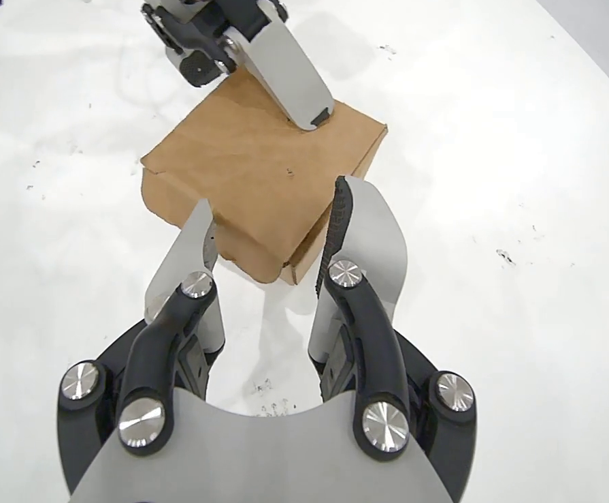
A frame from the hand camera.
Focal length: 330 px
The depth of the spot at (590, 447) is 19 cm.
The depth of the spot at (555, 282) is 21 cm.
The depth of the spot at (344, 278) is 9 cm.
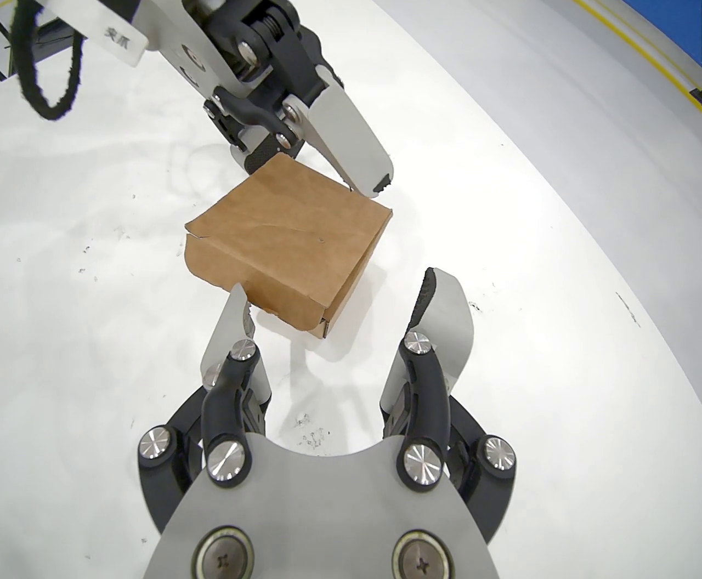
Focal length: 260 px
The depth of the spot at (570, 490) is 18 cm.
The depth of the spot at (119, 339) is 21 cm.
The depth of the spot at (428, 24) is 133 cm.
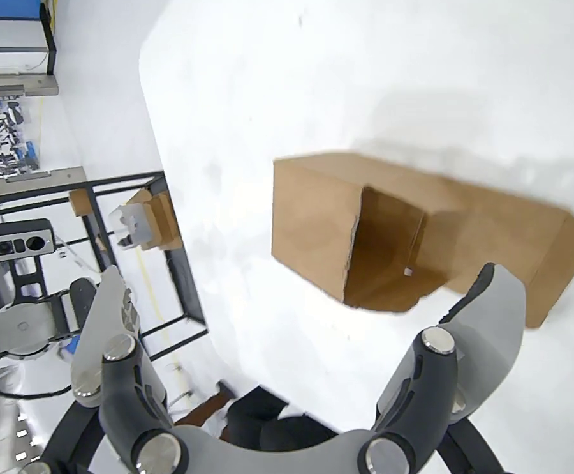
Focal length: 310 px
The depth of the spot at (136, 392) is 7 cm.
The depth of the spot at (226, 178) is 45 cm.
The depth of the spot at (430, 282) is 22 cm.
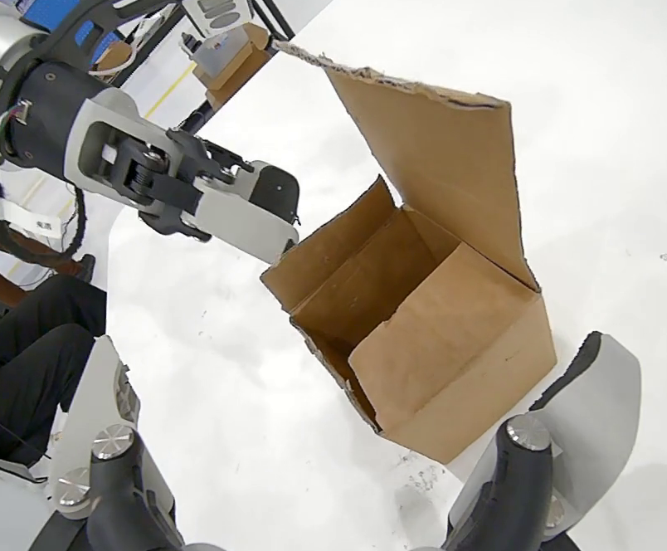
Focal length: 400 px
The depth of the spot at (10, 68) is 19 cm.
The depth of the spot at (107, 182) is 19 cm.
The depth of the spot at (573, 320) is 20 cm.
